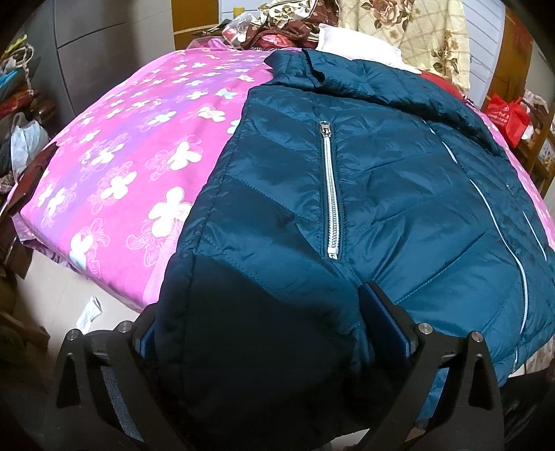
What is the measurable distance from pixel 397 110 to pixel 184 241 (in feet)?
1.032

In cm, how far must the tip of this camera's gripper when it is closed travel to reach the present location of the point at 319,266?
3.9

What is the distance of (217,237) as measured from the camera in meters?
0.105

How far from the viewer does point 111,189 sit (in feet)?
0.520

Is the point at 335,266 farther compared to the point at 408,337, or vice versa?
the point at 335,266

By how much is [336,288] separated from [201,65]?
643 millimetres

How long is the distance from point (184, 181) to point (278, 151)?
0.080m

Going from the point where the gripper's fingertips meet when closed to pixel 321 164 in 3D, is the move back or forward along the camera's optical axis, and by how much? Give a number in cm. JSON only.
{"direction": "forward", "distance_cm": 2.4}

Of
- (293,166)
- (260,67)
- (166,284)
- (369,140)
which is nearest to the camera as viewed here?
(166,284)

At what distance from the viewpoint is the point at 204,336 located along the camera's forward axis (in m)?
0.070

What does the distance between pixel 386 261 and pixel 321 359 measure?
65 mm

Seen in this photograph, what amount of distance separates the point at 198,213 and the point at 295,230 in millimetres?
55

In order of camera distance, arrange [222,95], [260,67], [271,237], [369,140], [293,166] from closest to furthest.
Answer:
[271,237] → [293,166] → [369,140] → [222,95] → [260,67]

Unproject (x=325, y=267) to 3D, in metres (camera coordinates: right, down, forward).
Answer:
(0.025, 0.020, 0.103)

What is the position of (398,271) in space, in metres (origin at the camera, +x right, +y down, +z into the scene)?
(0.068, 0.024, 0.101)

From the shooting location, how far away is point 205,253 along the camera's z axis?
0.334 feet

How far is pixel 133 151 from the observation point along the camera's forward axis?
7.68 inches

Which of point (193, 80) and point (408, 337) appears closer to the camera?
point (408, 337)

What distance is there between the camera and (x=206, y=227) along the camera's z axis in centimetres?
10.8

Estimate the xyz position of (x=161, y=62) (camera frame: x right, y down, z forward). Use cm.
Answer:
(-37.3, -53.7, 46.9)

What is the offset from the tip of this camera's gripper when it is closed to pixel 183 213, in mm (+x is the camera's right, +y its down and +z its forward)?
(-65, -44, 12)

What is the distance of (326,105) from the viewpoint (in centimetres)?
22.2

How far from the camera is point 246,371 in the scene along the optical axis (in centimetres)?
6.2

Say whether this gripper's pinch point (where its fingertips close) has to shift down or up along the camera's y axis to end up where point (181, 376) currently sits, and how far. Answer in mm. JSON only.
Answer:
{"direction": "down", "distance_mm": 18}

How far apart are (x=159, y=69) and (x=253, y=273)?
2.292 feet

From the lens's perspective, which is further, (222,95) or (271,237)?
(222,95)

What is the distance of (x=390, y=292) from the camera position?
9.6 centimetres
